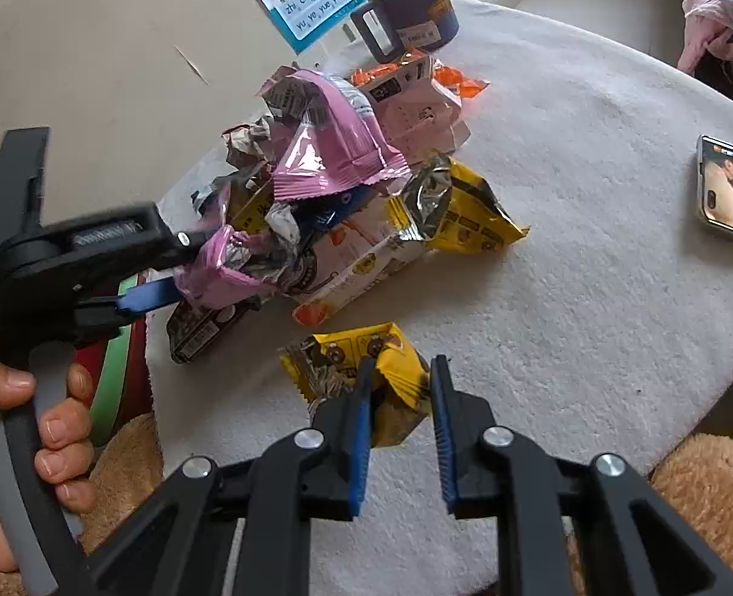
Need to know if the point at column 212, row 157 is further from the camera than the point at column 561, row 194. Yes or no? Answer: yes
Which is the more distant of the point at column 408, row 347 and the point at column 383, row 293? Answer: point at column 383, row 293
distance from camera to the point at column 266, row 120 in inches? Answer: 11.1
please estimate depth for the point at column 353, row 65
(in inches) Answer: 15.1
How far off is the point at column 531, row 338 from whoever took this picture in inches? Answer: 6.7
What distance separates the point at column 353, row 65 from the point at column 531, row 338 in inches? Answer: 15.0
